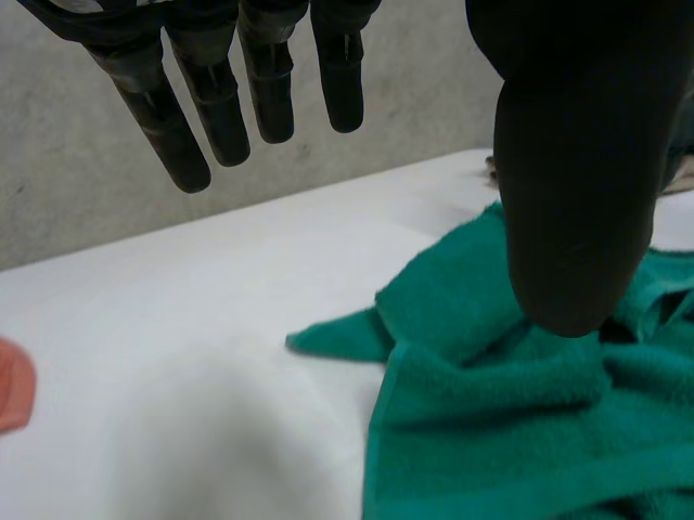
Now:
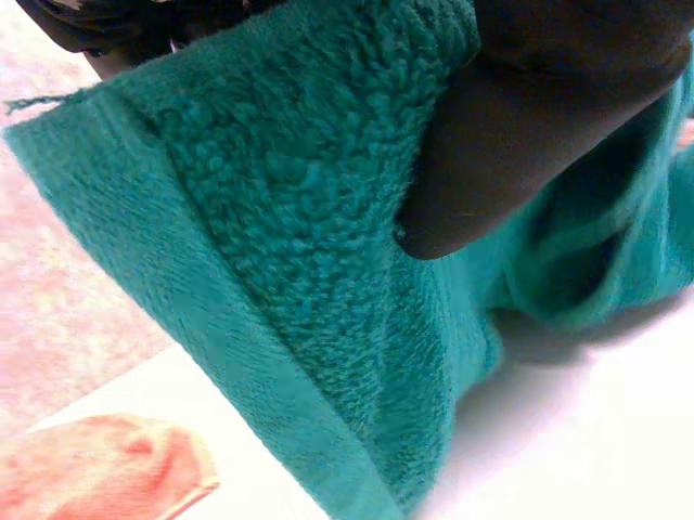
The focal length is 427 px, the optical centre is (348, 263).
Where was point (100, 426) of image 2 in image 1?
out of view
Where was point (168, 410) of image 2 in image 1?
[13, 327]
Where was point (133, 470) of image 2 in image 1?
out of view
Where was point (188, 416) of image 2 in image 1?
[29, 339]
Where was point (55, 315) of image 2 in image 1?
out of view
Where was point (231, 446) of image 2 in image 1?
[57, 384]
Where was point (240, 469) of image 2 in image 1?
[54, 411]
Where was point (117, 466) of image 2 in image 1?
out of view
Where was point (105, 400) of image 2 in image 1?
out of view
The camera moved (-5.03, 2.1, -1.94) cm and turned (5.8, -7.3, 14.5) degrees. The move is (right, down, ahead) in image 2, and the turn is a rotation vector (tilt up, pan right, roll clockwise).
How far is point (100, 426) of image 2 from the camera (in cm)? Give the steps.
Match in image 1: out of view, so can't triangulate
Depth ≈ 41.3 cm
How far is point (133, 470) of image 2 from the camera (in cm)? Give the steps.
Match in image 1: out of view, so can't triangulate
Depth ≈ 33.7 cm
